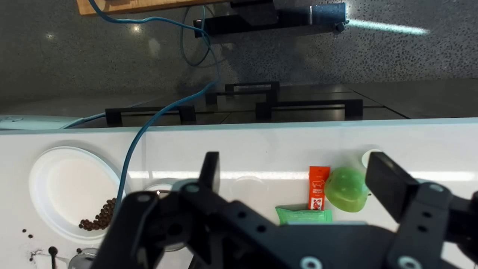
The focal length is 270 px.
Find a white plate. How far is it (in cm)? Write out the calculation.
Pixel: (73, 179)
Endpoints: (29, 181), (104, 203)
Apparent size = sqrt((104 - 29)^2 + (203 - 181)^2) = 78 px
True size ≈ 16.0 cm
Distance = focal length * true size / apparent size = 270 * 16.0 / 78 = 55.4 cm
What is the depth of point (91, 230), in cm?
60.4
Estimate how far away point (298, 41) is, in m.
1.188
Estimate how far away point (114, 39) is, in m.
1.334
